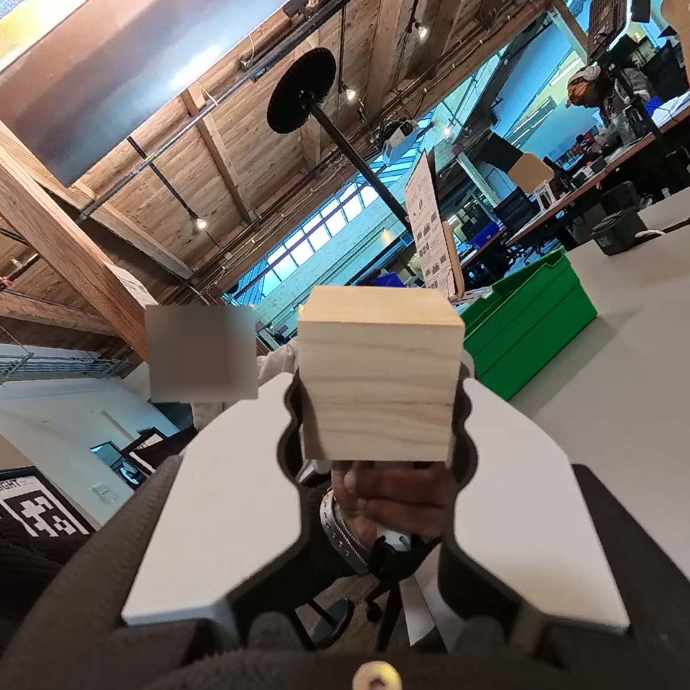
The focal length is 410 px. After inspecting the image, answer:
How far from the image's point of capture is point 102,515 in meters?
3.84

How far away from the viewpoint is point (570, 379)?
437mm

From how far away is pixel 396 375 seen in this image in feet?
0.43

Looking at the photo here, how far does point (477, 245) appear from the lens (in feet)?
15.71

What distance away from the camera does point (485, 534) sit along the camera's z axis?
6.9cm

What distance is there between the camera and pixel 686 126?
175.7cm

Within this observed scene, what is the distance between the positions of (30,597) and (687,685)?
0.43 m

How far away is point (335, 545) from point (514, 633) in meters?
0.27

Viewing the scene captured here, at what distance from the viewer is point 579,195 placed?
253.6 cm

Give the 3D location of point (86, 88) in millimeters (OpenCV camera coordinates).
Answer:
(-1226, -1202, 2343)

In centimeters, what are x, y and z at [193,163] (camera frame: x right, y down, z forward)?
(-154.1, -183.2, 485.5)

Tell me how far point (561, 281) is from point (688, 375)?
0.25 metres

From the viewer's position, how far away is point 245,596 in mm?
61

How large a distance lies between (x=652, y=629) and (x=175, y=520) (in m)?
0.08

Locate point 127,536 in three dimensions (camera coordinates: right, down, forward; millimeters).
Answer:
(-38, 35, 73)

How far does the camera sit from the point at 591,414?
1.140 feet

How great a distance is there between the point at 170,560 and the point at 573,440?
1.163 ft
